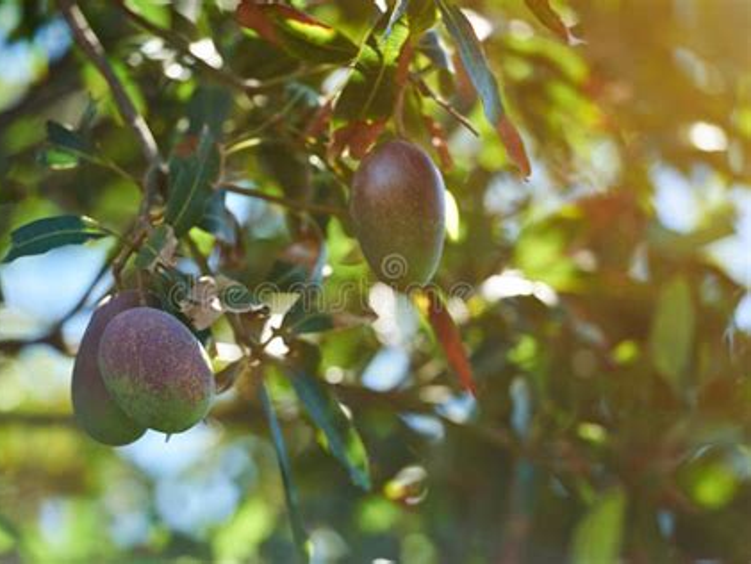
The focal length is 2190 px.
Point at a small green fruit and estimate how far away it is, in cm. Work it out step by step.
Location: (93, 386)
Edges: (100, 441), (102, 306)
Span in the image = √((102 - 100)² + (441 - 306)²) = 135 px
Actual span ≈ 8.9 cm
Depth = focal length × actual span / span in the image = 2190 × 8.9 / 135 = 144.4 cm
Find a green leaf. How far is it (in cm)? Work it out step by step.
Location: (330, 418)
Edges: (298, 350), (368, 489)
Span in the image = √((368 - 298)² + (489 - 350)²) = 156 px
Actual span ≈ 11.6 cm
Depth = focal length × actual span / span in the image = 2190 × 11.6 / 156 = 162.8 cm
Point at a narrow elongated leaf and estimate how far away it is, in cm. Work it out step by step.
Location: (371, 88)
Edges: (338, 154), (404, 16)
Span in the image = √((404 - 338)² + (154 - 16)²) = 153 px
Actual span ≈ 10.7 cm
Depth = focal length × actual span / span in the image = 2190 × 10.7 / 153 = 153.2 cm
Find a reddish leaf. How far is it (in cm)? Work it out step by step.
Location: (450, 340)
Edges: (427, 288), (475, 395)
Span in the image = √((475 - 427)² + (395 - 288)²) = 117 px
Actual span ≈ 8.9 cm
Depth = focal length × actual span / span in the image = 2190 × 8.9 / 117 = 166.6 cm
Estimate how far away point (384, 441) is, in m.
2.08
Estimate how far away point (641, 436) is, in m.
2.12
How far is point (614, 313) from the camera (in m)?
2.18
